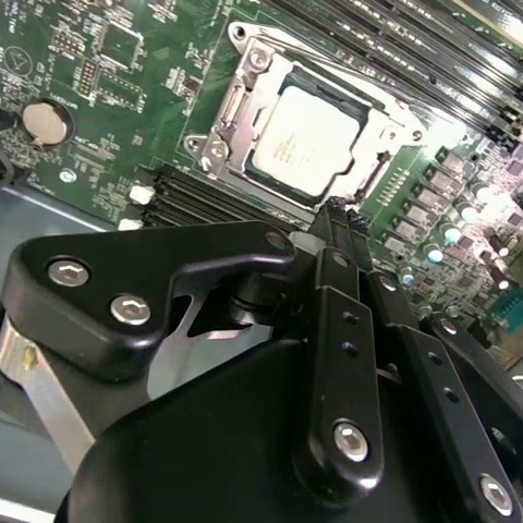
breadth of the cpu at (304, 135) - 1.7 inches
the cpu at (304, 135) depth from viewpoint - 7.9 inches
